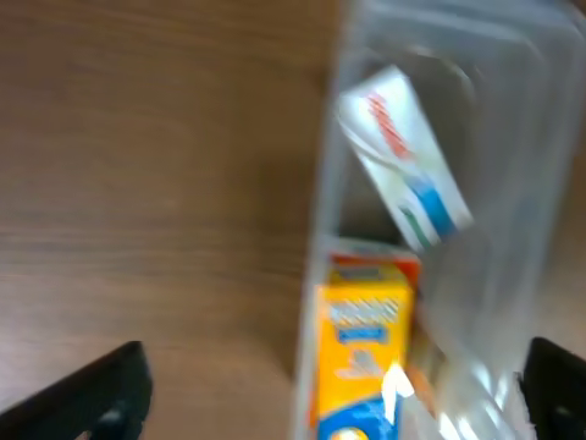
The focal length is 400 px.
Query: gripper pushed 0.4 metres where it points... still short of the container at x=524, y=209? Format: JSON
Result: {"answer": false}
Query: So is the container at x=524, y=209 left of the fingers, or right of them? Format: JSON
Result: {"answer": "right"}
